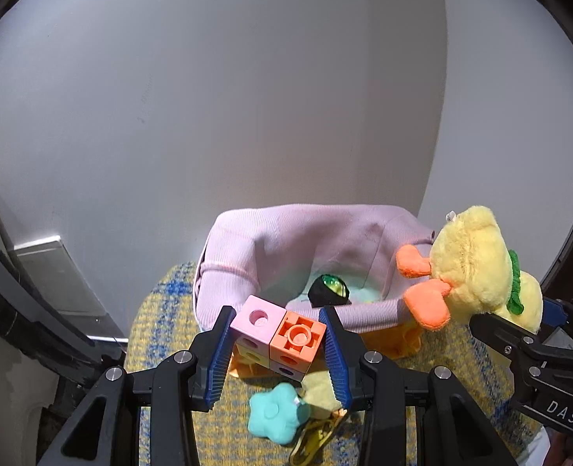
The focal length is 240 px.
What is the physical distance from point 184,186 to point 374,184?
0.36m

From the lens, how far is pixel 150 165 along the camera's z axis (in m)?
0.42

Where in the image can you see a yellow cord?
(314, 440)

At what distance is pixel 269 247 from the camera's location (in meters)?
0.30

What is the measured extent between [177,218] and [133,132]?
214mm

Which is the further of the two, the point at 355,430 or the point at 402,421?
the point at 355,430

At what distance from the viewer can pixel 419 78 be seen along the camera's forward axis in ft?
0.95

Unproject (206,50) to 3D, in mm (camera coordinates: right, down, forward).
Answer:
(-126, -302, 292)

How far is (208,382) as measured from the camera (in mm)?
63

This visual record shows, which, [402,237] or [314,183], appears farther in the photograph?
[314,183]

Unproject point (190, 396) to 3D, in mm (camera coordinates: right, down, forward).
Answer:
(-29, 50, 57)

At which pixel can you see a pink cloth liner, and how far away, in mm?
[287,236], 309 mm

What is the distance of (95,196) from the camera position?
45.0 centimetres

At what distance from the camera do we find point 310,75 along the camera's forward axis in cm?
31.7

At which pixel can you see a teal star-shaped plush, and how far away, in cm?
(276, 414), 19.5 cm

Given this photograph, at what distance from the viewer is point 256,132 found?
0.38 m

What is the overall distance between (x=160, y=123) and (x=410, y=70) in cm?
44.5

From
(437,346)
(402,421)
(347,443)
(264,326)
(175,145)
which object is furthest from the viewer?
(175,145)

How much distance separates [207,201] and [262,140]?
0.554 feet

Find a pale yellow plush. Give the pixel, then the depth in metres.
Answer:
(318, 393), 0.225 metres

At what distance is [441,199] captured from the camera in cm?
40.9
